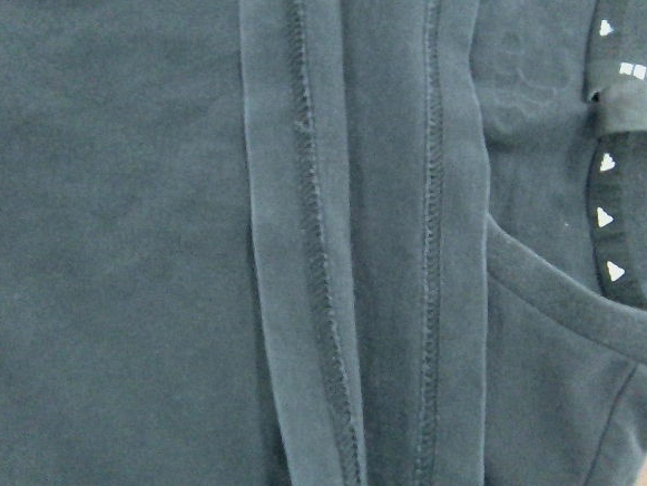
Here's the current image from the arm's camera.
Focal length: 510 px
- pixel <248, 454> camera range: 15.5 cm
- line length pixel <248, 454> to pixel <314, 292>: 5.2 cm
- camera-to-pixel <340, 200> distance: 17.1 cm
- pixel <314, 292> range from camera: 16.4 cm
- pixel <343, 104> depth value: 17.7 cm
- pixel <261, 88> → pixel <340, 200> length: 4.6 cm
